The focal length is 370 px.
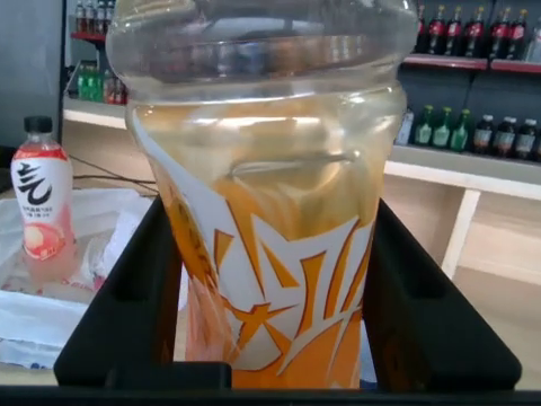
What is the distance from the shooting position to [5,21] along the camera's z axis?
64.1cm

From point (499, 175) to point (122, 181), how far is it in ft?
2.259

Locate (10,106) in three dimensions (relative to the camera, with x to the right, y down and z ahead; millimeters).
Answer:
(-494, -184, 660)

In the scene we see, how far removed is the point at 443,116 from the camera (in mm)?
1847

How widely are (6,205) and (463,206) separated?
24.24 inches

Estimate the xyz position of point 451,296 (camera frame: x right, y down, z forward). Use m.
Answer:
(0.038, 0.020, 0.081)

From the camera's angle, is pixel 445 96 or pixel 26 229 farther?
pixel 445 96

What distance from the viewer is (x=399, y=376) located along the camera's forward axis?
0.259ft

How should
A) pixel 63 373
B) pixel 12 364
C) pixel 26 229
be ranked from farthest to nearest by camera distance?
pixel 26 229 > pixel 12 364 > pixel 63 373

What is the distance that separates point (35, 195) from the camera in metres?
0.411

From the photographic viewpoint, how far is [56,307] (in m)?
0.350

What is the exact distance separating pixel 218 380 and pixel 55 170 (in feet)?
1.439

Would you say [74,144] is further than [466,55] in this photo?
No

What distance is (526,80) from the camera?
1.845m

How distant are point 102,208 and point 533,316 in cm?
61.0

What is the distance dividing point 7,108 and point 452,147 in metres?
1.823

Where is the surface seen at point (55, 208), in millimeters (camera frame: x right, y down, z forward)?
(-261, 6, 429)

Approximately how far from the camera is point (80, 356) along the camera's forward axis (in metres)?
0.063

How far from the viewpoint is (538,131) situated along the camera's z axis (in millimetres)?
1769

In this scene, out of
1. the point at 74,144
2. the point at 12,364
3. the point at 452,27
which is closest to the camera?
the point at 12,364

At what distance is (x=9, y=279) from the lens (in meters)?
0.446

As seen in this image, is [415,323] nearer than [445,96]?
Yes

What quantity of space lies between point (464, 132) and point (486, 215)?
4.616 ft
